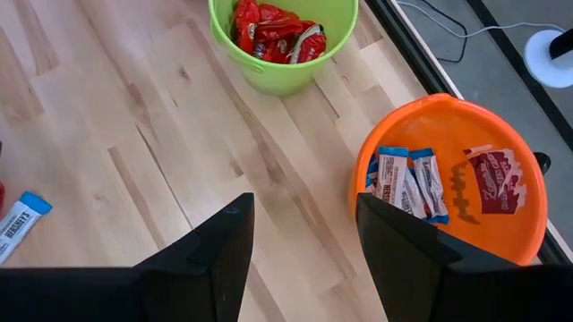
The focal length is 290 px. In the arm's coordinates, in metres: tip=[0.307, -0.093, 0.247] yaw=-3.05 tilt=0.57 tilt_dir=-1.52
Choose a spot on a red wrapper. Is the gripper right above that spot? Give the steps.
Red wrapper: pixel (309, 49)
Spot straight below the gripper: (287, 218)
Error right in the image ~ 0.024 m
Error up in the image ~ 0.205 m
Image right, in the arm's axes = (cos(yaw), sin(yaw)) = (cos(-3.05), sin(-3.05)) = (-0.996, -0.091)
Image up, in the arm's axes = (-sin(yaw), cos(yaw)) = (0.091, -0.996)
Move = error right * image right + error up * image up = 0.024 * (-0.996, -0.091) + 0.205 * (0.091, -0.996) = (-0.005, -0.206) m
New position = tip + move = (0.307, -0.093) + (-0.005, -0.206) = (0.302, -0.299) m
Length of the move = sqrt((-0.005)**2 + (-0.206)**2) = 0.206 m
Lined up (within 0.02 m)? 0.206 >= 0.02, so no
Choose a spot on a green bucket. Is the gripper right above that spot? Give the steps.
Green bucket: pixel (277, 80)
Spot straight below the gripper: (287, 218)
Error right in the image ~ -0.014 m
Error up in the image ~ 0.143 m
Image right, in the arm's axes = (cos(yaw), sin(yaw)) = (cos(-3.05), sin(-3.05)) = (-0.996, -0.091)
Image up, in the arm's axes = (-sin(yaw), cos(yaw)) = (0.091, -0.996)
Move = error right * image right + error up * image up = -0.014 * (-0.996, -0.091) + 0.143 * (0.091, -0.996) = (0.027, -0.141) m
New position = tip + move = (0.307, -0.093) + (0.027, -0.141) = (0.334, -0.234) m
Length of the move = sqrt(0.027**2 + (-0.141)**2) = 0.144 m
Lined up (within 0.02 m)? 0.144 >= 0.02, so no
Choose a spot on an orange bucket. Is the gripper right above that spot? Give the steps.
Orange bucket: pixel (498, 210)
Spot straight below the gripper: (287, 218)
Error right in the image ~ 0.201 m
Error up in the image ~ 0.008 m
Image right, in the arm's axes = (cos(yaw), sin(yaw)) = (cos(-3.05), sin(-3.05)) = (-0.996, -0.091)
Image up, in the arm's axes = (-sin(yaw), cos(yaw)) = (0.091, -0.996)
Move = error right * image right + error up * image up = 0.201 * (-0.996, -0.091) + 0.008 * (0.091, -0.996) = (-0.199, -0.026) m
New position = tip + move = (0.307, -0.093) + (-0.199, -0.026) = (0.108, -0.119) m
Length of the move = sqrt((-0.199)**2 + (-0.026)**2) = 0.201 m
Lined up (within 0.02 m)? 0.201 >= 0.02, so no
